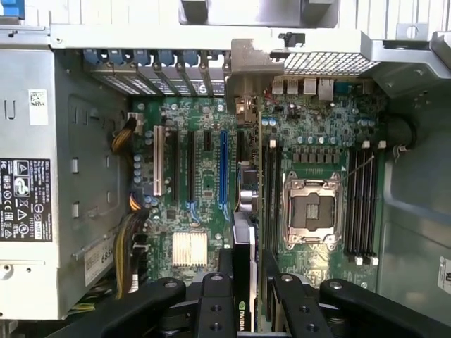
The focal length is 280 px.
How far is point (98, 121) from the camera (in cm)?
27.5
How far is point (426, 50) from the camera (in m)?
0.214
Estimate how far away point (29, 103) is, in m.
0.205
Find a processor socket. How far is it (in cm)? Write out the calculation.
Pixel: (312, 201)
Edge pixels: (312, 242), (313, 179)
Apparent span = sqrt((313 - 312)^2 + (242 - 179)^2) = 63 px
True span ≈ 8.2 cm
Depth = focal length * true span / apparent span = 280 * 8.2 / 63 = 36.4 cm
